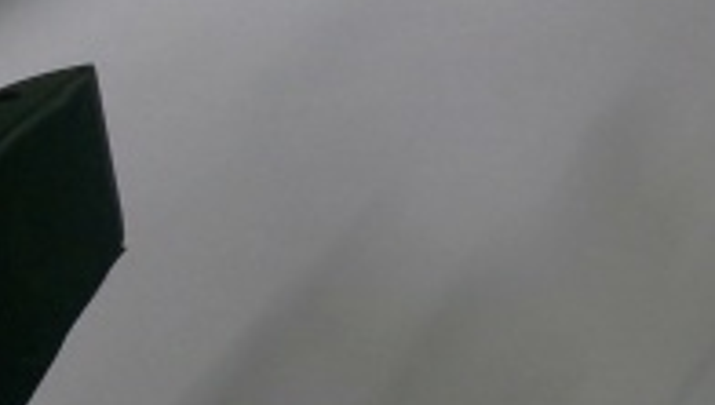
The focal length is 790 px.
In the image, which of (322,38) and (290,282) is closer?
(290,282)

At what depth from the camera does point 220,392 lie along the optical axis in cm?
13.4

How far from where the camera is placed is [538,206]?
0.142 meters

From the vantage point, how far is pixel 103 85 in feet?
0.526

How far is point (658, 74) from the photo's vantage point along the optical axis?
5.96 inches

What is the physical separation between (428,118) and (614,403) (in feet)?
0.198

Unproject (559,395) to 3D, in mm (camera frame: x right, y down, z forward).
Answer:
(33, 31, 128)

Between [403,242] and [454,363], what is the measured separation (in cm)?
2.3

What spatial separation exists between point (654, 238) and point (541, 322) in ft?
0.084

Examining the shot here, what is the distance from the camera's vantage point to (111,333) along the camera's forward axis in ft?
0.457

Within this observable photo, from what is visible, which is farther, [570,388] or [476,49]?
[476,49]

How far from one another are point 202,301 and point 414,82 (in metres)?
0.057

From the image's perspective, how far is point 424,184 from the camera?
0.146 meters

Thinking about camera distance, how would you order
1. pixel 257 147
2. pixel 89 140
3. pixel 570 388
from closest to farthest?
pixel 89 140, pixel 570 388, pixel 257 147

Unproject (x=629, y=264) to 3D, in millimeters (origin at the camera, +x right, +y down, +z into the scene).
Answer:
(47, 11, 136)

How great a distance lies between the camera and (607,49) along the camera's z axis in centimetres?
15.5

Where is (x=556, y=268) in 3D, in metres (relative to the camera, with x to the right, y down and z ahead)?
(0.035, 0.011, 0.137)

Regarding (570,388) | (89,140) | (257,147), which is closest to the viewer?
(89,140)

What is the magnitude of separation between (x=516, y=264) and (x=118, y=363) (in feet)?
0.225

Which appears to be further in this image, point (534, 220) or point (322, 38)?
point (322, 38)

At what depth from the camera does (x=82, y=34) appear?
166mm

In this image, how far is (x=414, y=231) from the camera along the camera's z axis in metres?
0.142
